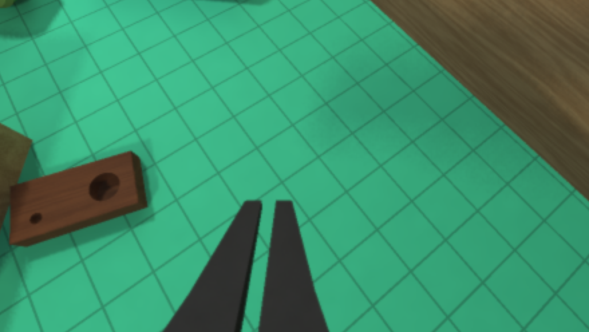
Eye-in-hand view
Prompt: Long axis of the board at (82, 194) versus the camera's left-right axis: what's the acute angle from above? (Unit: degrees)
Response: 19

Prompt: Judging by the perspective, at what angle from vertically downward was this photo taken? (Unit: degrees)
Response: 20

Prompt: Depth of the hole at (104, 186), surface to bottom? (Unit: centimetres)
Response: 1.0

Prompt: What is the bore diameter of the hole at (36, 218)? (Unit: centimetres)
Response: 0.7

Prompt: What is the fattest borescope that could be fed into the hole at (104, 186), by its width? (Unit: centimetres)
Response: 1.9

